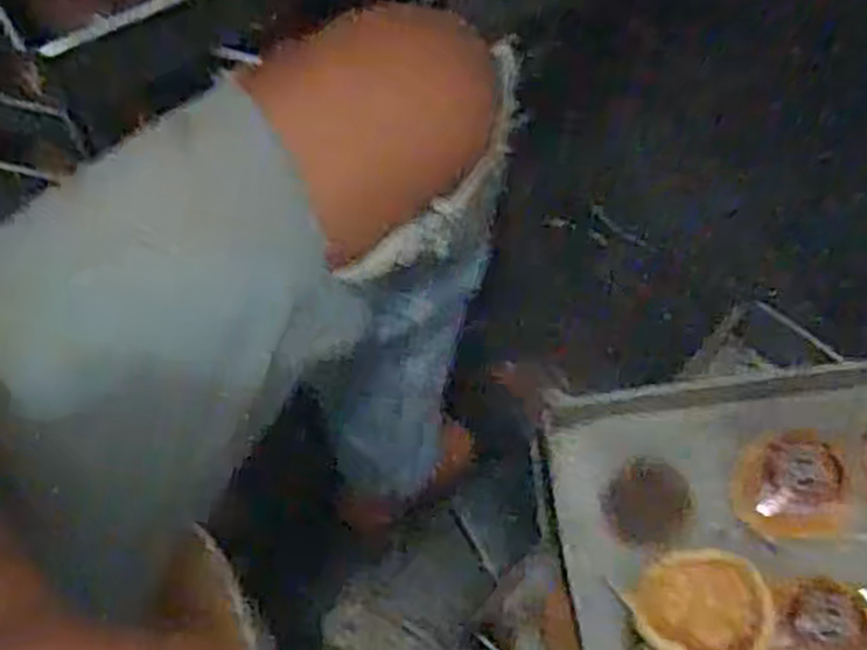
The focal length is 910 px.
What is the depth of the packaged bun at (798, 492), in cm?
75.8
